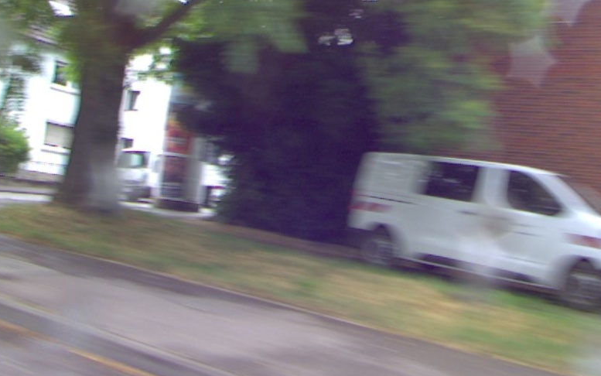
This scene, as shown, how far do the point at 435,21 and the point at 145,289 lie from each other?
5.09 m

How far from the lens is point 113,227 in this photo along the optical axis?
1301cm

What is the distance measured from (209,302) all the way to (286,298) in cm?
116

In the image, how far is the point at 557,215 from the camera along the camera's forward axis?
1027cm

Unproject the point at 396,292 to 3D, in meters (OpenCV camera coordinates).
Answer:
(1.29, 1.34, 10.13)

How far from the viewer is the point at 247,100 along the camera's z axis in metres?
17.0

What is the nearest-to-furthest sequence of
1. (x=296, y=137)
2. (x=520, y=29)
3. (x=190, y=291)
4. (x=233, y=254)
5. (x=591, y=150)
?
(x=190, y=291), (x=520, y=29), (x=233, y=254), (x=591, y=150), (x=296, y=137)

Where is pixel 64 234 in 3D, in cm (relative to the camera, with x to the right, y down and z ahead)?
(-373, 72, 1245)

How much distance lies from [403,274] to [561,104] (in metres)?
4.68

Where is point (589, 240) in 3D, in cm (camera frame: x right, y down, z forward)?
(391, 68, 1005)

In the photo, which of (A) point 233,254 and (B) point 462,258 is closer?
(B) point 462,258

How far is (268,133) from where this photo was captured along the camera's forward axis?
18154mm

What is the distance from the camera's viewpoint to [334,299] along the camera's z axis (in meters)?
9.46

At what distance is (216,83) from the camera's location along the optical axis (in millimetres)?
16768

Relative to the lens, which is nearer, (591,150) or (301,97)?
(591,150)

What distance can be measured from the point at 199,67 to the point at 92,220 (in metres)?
5.29

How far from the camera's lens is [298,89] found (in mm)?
16258

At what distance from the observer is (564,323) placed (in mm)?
9155

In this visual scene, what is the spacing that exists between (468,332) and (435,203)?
3.63 meters

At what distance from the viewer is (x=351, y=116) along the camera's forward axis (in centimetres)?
1578

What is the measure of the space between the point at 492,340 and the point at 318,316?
199cm

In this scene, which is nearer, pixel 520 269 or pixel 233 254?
pixel 520 269

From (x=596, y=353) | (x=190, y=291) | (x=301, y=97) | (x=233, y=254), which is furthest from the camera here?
(x=301, y=97)
